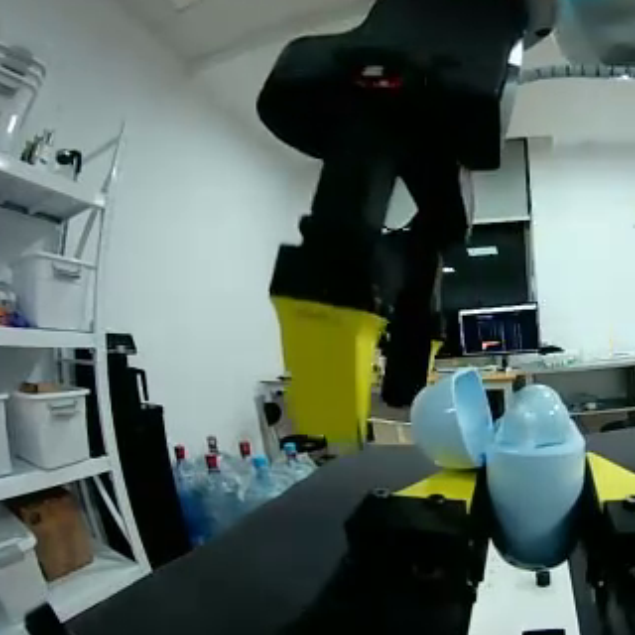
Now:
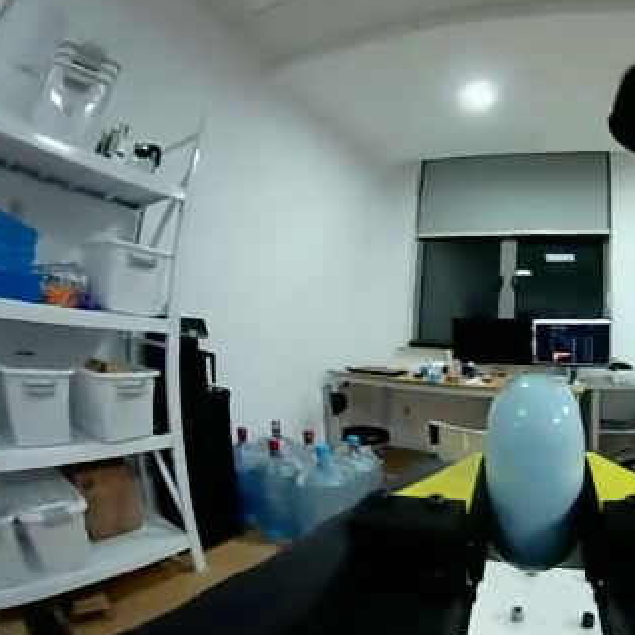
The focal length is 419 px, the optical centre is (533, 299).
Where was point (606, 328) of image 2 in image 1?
[532, 313]
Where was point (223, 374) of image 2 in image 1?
[153, 391]
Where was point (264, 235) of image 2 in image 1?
[186, 242]
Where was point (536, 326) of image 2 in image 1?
[463, 316]
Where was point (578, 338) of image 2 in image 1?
[505, 325]
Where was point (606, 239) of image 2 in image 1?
[526, 224]
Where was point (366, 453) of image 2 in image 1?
[303, 460]
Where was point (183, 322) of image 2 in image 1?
[110, 337]
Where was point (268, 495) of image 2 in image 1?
[211, 513]
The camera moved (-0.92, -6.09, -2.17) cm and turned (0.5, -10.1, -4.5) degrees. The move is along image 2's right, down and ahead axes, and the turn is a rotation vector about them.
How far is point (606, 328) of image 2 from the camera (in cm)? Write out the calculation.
Same point in image 1: (532, 313)
Lens distortion: small
Without the rotation = (532, 313) rotated by (-0.5, 10.1, 4.5) degrees = (605, 320)
Shift in y = 320 - 328 = -8 px, too small to triangulate
Depth ≈ 277.9 cm
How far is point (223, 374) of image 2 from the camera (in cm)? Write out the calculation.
Same point in image 1: (153, 391)
Lens distortion: too large to triangulate
Depth ≈ 168.0 cm
